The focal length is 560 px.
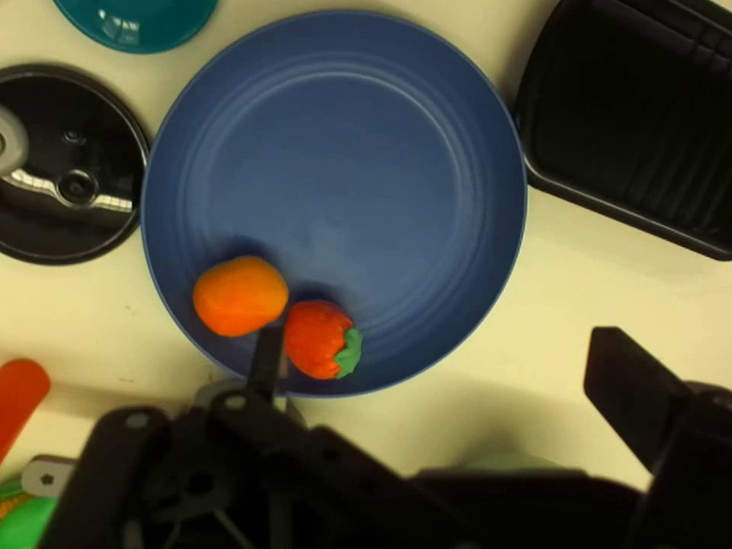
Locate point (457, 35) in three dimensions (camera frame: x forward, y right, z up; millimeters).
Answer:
(381, 60, 160)

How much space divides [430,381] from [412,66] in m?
0.24

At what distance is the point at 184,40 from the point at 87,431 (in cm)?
27.3

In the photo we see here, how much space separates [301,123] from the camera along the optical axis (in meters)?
0.36

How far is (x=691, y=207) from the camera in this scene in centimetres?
46.3

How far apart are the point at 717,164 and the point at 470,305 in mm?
230

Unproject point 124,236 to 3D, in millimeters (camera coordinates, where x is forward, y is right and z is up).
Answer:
(346, -154, 24)

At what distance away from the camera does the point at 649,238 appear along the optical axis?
0.47 metres

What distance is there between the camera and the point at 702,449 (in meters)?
0.10

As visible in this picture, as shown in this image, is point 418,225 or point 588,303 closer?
point 418,225

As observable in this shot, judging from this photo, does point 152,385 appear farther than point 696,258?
No

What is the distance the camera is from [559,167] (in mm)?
419

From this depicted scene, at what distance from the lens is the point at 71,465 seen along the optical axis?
325mm

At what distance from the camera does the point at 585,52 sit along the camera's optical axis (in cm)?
40.3

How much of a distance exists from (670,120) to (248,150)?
0.32m

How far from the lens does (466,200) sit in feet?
1.33

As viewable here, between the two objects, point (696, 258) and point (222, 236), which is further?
point (696, 258)
